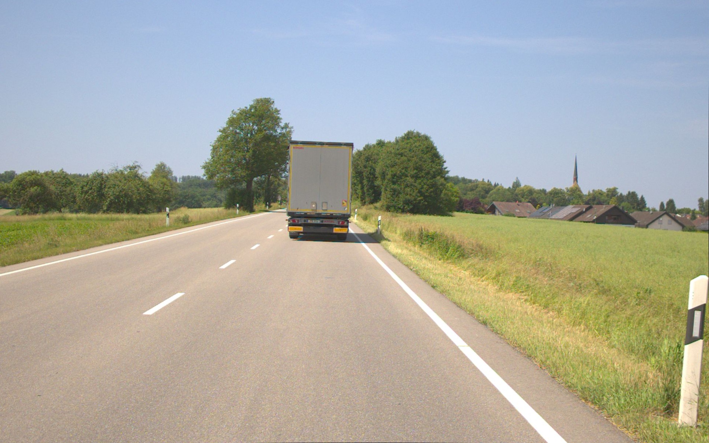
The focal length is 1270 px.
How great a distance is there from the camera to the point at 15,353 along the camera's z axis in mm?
12421

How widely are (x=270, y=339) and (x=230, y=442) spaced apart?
20.0 feet

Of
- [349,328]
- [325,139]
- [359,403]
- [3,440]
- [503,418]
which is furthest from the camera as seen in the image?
[325,139]

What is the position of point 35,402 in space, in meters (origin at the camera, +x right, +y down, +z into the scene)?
(-2.37, 1.38, 9.47)

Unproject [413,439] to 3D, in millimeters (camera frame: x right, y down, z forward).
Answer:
(399, 1438, 8242)

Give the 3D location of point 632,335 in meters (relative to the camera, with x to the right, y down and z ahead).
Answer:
(3.85, 1.61, 17.38)

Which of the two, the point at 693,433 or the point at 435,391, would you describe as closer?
the point at 693,433

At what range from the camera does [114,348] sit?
13044 millimetres

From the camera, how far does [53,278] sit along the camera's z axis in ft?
76.7

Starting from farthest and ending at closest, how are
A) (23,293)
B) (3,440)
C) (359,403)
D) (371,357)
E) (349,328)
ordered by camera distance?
(23,293), (349,328), (371,357), (359,403), (3,440)

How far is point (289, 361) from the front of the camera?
12.1m

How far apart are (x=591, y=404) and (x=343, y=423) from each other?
88.2 inches

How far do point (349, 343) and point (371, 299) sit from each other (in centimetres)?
640

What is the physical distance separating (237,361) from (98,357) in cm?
137

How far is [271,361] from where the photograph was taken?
1214cm

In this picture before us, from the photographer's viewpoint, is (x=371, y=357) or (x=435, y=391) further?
(x=371, y=357)

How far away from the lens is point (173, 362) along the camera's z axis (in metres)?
11.9

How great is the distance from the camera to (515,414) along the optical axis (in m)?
9.27

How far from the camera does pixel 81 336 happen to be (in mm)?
14014

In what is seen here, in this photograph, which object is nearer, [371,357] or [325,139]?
[371,357]

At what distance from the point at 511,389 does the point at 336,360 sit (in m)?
2.32

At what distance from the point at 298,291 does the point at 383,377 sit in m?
10.6

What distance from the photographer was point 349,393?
10.2 m
